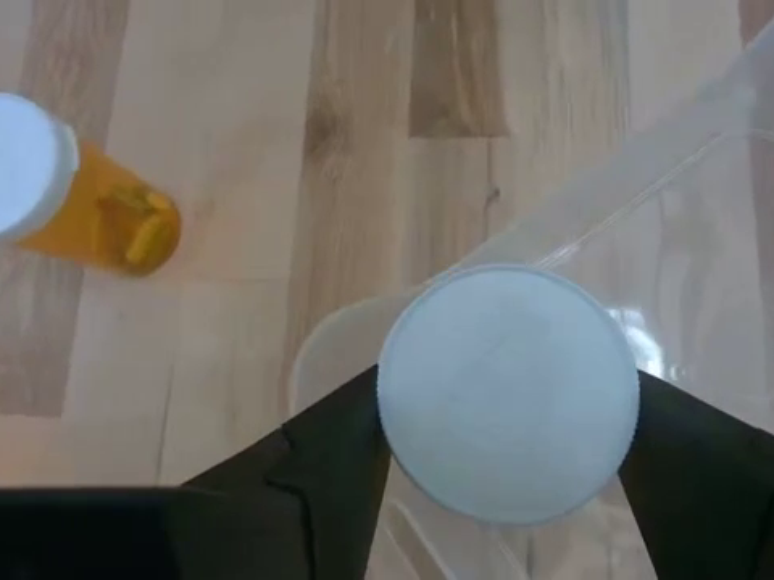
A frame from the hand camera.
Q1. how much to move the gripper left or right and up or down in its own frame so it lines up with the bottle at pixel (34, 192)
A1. left by 128 millimetres and up by 31 millimetres

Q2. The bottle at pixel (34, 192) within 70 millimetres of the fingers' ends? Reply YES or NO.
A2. NO

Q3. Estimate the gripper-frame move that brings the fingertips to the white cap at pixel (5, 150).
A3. left by 139 millimetres, up by 41 millimetres and forward by 59 millimetres

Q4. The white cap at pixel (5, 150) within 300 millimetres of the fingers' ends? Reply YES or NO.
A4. YES

